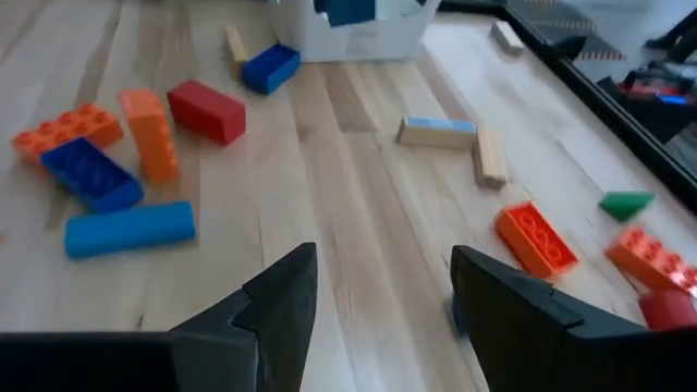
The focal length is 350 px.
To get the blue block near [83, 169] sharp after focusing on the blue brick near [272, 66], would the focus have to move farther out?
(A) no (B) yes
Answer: (A)
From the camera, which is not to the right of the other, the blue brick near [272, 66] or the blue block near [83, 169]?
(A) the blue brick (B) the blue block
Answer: (B)
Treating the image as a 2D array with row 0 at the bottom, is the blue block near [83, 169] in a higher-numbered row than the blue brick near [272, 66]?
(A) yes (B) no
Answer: (B)
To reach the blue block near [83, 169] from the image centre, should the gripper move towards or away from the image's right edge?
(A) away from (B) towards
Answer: (A)
